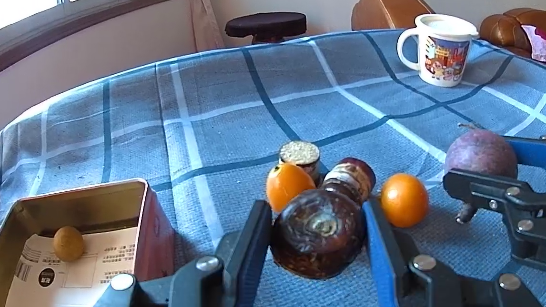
> Based on the image, is the dark brown round fruit located at 319,232 more than 2 centimeters across? (Y/N)
Y
> Compared to the dark brown round fruit located at 319,232, is the metal tin located at 118,204 more to the left or to the right in this photo?
left
> In this wrist-camera image, is the dark brown round fruit located at 319,232 farther from the camera than the metal tin located at 118,204 or closer to it?
closer
